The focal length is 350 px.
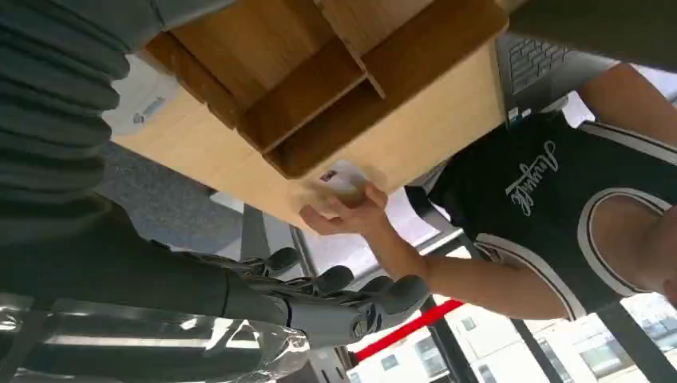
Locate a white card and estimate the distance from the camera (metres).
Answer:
[342, 177], 0.535 metres

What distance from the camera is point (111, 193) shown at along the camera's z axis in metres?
1.389

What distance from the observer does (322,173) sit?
51.8cm

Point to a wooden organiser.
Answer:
(303, 79)

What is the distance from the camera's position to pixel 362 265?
10.830ft
